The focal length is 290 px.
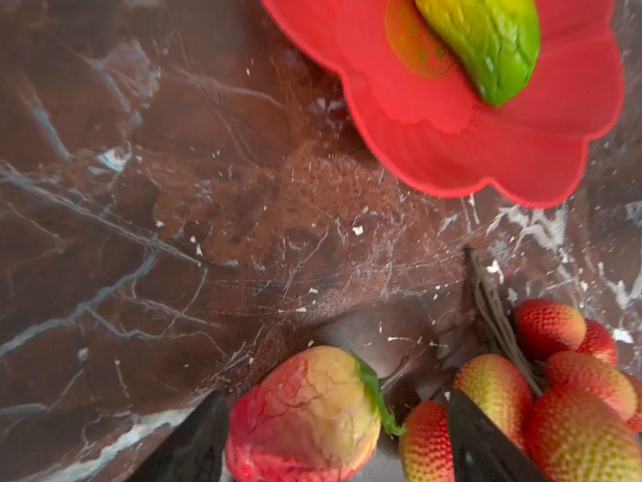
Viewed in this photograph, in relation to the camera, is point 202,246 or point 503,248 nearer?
point 202,246

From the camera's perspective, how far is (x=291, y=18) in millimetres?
124

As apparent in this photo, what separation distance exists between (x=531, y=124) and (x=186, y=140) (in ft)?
0.71

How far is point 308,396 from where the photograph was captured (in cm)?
11.5

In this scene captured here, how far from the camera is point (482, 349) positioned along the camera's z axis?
193 millimetres

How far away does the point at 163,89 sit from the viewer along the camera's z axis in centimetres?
14.8

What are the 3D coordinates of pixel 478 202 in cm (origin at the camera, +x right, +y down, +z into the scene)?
(11.3, -2.6, 20.4)

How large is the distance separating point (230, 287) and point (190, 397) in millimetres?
49

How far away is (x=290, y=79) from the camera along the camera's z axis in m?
0.17

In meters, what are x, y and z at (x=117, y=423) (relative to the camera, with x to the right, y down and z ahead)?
(-0.086, 0.072, 0.130)

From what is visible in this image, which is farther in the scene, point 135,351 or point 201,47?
point 201,47

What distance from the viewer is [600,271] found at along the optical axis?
23.9 centimetres

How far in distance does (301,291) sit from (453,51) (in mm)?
179

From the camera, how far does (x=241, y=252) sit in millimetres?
152

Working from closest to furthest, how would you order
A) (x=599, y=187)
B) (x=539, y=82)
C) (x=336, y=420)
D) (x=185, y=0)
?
(x=336, y=420) < (x=185, y=0) < (x=539, y=82) < (x=599, y=187)

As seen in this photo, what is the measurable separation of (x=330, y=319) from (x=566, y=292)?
20.0 cm

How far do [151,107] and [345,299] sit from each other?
0.13 meters

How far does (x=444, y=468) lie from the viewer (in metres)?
0.14

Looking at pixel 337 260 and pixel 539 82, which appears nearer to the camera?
pixel 337 260

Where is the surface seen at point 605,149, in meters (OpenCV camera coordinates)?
(0.266, -0.079, 0.259)

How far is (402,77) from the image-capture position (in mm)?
190

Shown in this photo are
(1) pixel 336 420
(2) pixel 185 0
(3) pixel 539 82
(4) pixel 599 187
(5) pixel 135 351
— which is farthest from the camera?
(4) pixel 599 187

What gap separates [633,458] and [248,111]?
21.3 centimetres
